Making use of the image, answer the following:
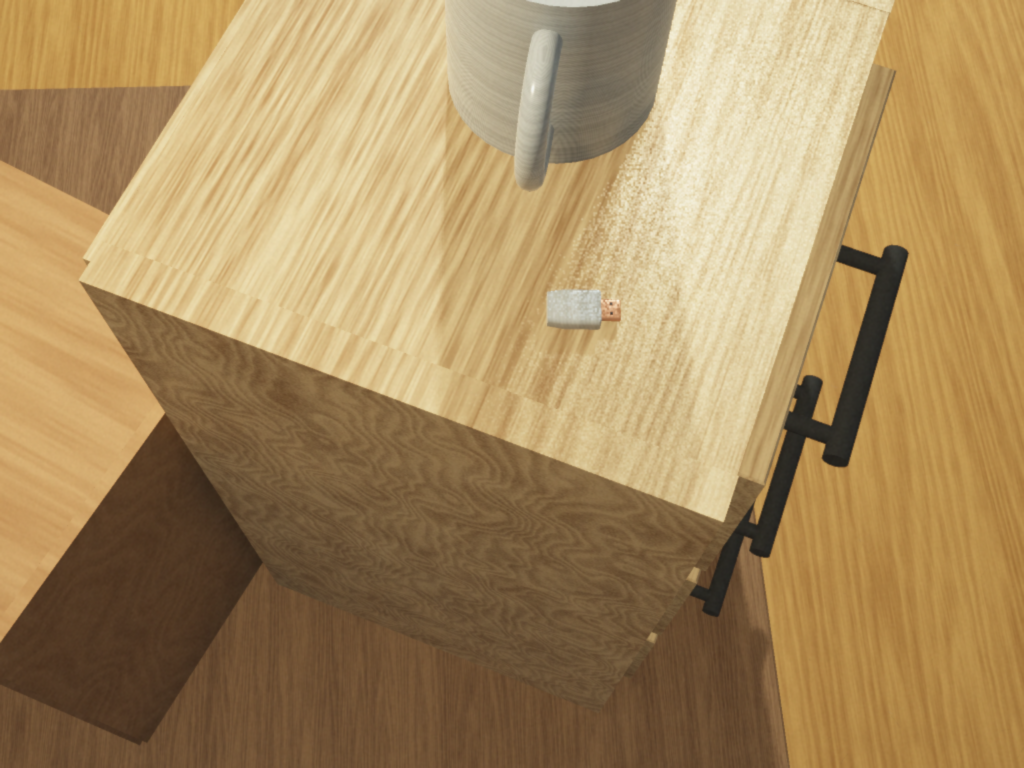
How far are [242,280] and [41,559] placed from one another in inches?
8.03

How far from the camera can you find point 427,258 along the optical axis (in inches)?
16.13

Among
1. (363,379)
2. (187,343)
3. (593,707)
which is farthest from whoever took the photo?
(593,707)

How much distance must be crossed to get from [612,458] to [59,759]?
536mm

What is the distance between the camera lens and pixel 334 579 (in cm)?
70.4

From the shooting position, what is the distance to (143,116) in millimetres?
951

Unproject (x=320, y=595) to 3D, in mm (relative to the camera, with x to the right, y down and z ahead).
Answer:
(-128, 142, 771)

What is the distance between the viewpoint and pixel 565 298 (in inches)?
15.62

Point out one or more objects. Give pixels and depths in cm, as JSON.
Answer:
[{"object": "mug", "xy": [590, 79], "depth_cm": 38.5}]

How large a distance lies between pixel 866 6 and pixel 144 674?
21.15 inches

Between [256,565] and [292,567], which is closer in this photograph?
[292,567]

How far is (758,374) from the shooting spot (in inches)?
15.53

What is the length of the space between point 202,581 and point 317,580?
7.0cm

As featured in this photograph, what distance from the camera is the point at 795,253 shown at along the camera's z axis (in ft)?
1.360

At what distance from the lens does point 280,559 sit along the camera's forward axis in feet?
2.339

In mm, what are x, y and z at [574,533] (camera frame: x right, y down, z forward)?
(24, 57, 442)

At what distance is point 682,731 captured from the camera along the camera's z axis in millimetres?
762

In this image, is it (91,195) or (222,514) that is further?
(91,195)
